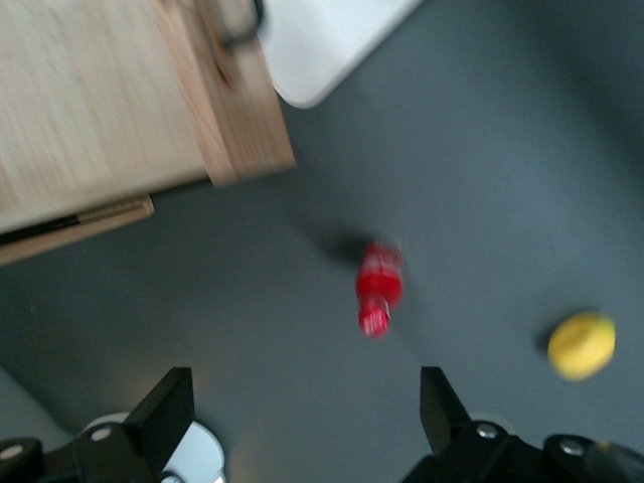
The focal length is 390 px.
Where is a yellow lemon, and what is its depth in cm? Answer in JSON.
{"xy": [581, 346], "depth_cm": 47.4}
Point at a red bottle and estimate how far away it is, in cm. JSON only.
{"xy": [377, 287], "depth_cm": 40.0}
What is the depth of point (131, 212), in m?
0.534
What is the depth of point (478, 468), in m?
0.079
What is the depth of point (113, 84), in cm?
26.3
